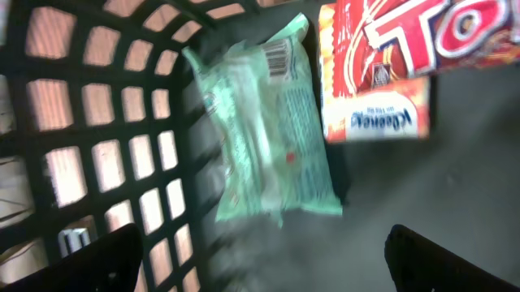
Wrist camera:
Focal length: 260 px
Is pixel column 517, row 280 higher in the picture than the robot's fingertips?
No
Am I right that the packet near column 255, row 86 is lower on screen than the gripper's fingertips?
No
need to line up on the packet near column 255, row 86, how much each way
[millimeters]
left 3 and up 39
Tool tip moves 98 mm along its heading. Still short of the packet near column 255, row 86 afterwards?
No
